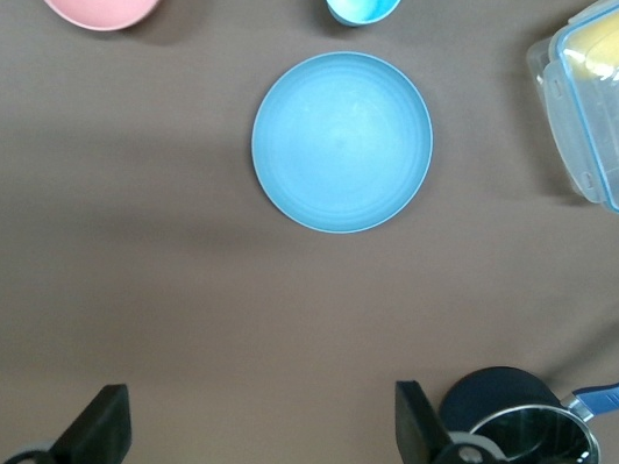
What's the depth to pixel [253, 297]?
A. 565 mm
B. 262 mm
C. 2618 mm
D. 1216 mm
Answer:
A.
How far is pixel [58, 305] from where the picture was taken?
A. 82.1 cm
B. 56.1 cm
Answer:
B.
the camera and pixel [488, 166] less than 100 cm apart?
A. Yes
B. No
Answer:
A.
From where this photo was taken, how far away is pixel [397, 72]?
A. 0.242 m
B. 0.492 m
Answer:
B.
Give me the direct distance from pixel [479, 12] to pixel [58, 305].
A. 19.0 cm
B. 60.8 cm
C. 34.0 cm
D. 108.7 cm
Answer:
B.
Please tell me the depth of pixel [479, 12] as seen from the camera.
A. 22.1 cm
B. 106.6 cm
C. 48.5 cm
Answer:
C.
